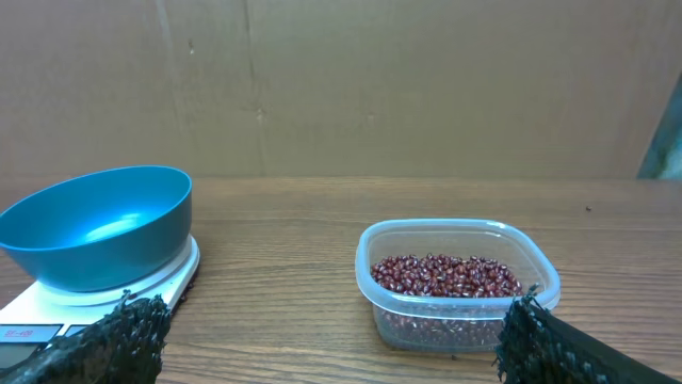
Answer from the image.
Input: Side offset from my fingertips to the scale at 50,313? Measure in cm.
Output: left 26.5 centimeters
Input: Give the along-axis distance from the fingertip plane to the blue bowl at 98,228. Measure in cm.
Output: 26.8 centimeters
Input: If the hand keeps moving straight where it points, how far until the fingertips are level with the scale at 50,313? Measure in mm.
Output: 165 millimeters
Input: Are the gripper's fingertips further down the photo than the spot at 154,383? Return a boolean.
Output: false
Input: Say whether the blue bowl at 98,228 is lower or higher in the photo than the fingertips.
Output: higher
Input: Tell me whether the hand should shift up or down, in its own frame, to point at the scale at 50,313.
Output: down
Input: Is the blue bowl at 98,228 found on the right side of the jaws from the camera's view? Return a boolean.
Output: false
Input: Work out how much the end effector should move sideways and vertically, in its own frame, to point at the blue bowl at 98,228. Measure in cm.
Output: left 27.9 centimeters, then down 13.4 centimeters
